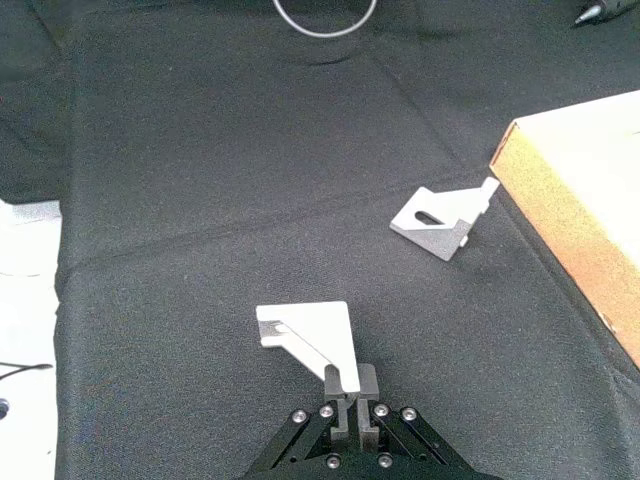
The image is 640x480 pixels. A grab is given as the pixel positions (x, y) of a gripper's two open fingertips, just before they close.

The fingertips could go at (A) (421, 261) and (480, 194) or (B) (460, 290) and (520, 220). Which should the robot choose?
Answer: A

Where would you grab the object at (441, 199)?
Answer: [[417, 271], [470, 178]]

